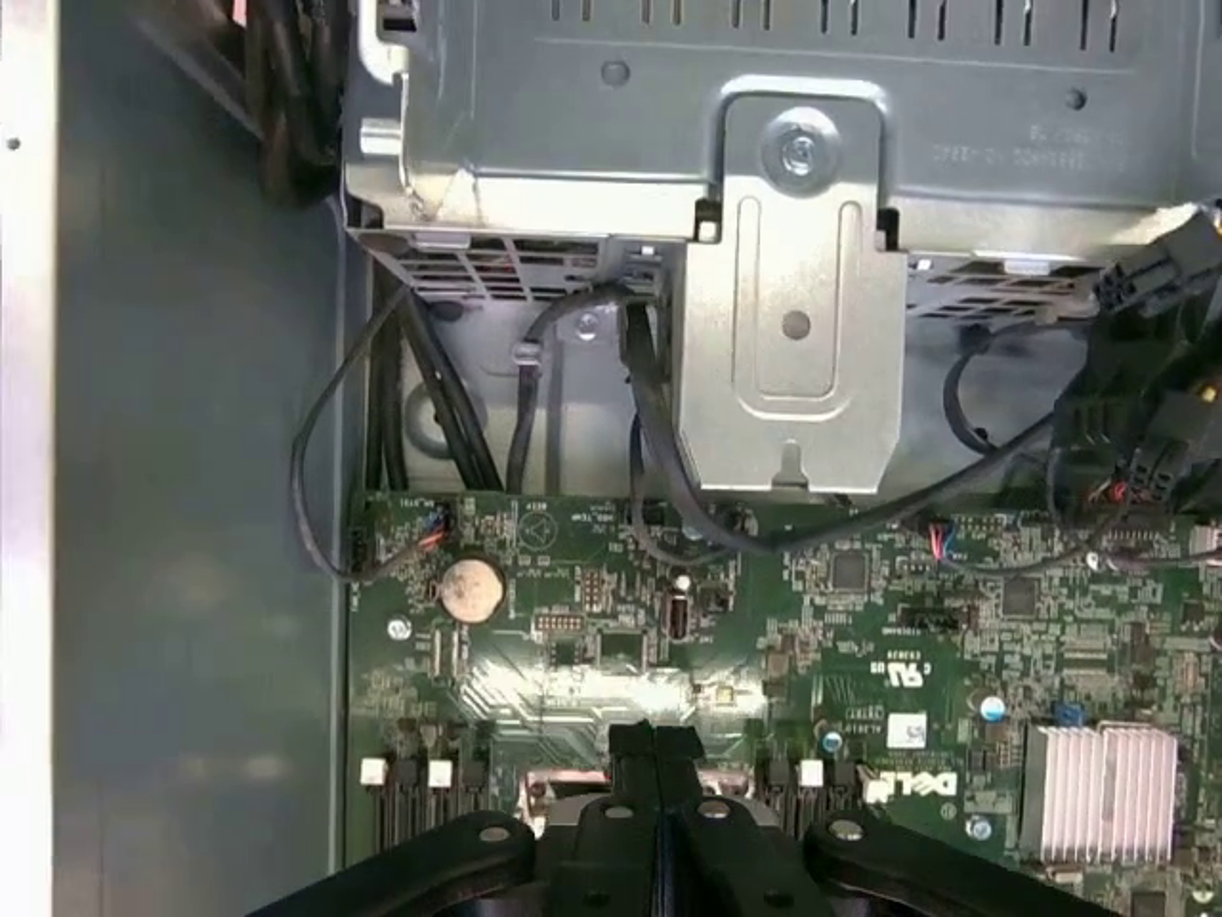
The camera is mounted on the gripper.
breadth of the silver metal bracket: 1.9 inches
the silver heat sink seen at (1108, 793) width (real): 1.9 inches
